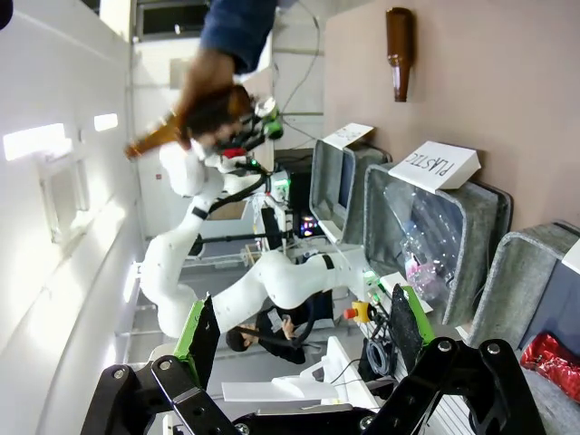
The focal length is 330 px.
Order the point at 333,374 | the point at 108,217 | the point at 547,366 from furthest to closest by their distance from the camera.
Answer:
the point at 108,217 → the point at 333,374 → the point at 547,366

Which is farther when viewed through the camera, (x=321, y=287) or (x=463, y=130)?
(x=321, y=287)

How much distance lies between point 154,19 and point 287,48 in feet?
15.542

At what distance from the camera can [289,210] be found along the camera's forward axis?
212.2 centimetres

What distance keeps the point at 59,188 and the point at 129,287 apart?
6.929ft

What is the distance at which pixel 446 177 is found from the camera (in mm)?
436

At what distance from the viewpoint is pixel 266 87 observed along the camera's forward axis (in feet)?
6.199

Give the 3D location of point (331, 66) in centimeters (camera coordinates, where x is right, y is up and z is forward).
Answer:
(12.7, 48.9, 94.7)

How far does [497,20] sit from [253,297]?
0.903 m

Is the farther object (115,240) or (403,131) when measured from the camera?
(115,240)

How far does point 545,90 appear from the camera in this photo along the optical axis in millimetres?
309

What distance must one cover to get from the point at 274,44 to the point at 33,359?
257.6cm

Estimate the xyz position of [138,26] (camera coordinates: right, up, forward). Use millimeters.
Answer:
(-2782, 3596, 4829)

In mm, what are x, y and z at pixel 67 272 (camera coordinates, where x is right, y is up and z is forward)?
(-1962, -430, 2425)

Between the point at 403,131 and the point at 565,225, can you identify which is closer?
the point at 565,225

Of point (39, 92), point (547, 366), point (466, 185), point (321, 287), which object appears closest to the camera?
point (547, 366)

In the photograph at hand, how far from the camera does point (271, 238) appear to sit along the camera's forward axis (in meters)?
2.023

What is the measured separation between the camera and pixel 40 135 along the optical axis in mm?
2088

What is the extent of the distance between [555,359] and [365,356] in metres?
0.996

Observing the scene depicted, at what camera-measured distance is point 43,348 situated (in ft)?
5.788

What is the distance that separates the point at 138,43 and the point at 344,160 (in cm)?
584.2

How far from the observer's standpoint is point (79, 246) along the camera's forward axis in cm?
274.1

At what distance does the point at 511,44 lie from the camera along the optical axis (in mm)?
341
